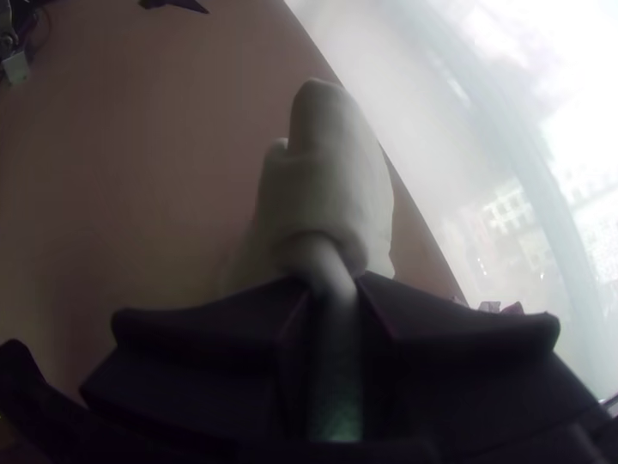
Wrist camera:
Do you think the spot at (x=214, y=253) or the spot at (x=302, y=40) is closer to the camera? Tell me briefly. Looks like the spot at (x=214, y=253).
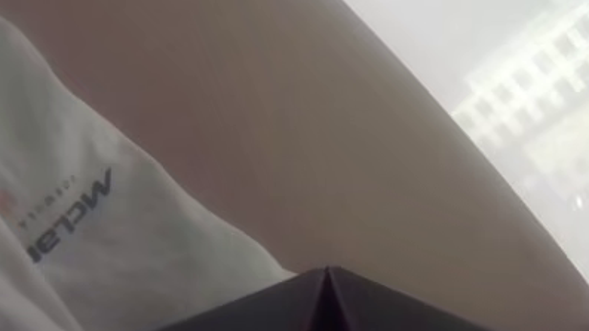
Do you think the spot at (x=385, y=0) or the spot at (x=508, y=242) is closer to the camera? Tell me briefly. Looks like the spot at (x=508, y=242).
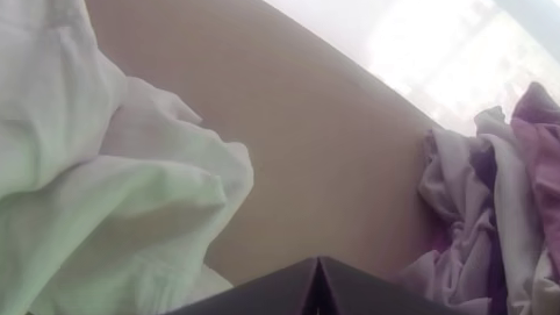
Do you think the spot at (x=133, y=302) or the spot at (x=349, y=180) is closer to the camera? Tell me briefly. Looks like the spot at (x=133, y=302).
